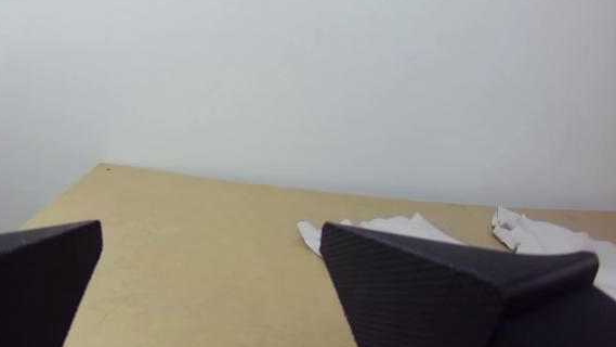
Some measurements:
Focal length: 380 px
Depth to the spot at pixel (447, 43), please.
That's 56cm.
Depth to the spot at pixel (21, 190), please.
That's 52cm.
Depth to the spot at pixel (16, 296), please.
That's 5cm.
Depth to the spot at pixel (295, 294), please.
That's 33cm.
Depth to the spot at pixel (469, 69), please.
That's 58cm.
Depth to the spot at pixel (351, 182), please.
That's 61cm.
